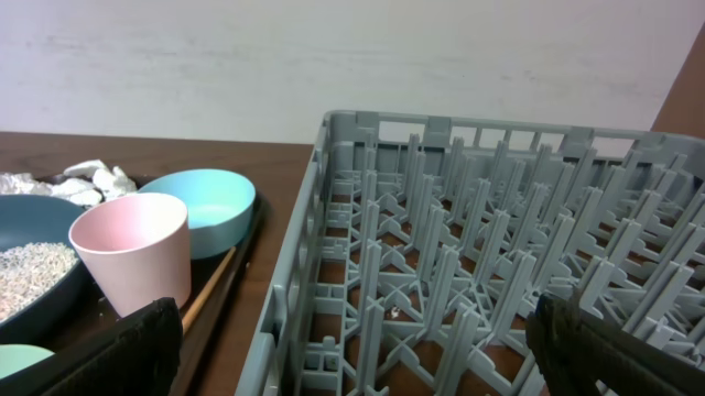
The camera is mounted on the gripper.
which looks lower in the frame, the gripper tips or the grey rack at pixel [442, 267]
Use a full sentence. In the frame, the gripper tips appear lower than the grey rack at pixel [442, 267].
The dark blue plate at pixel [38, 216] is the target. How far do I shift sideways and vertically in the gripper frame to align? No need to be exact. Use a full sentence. To line the gripper up with the dark blue plate at pixel [38, 216] in its own frame, it should move 30 centimeters left and 9 centimeters down.
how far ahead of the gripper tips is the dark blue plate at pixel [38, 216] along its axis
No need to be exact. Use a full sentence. Counting only the direction the gripper points, the dark blue plate is ahead of the jaw tips by 23 centimeters.
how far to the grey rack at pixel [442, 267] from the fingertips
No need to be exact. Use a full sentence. From the fingertips, the distance to the grey rack comes to 16 centimeters.
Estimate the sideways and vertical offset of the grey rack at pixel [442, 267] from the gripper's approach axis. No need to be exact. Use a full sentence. To line the gripper up with the grey rack at pixel [442, 267] in its own frame, it should move 6 centimeters right and 7 centimeters down.
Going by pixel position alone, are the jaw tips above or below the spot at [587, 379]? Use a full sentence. In the 2D image, the jaw tips are above the spot at [587, 379].
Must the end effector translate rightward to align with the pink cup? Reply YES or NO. NO
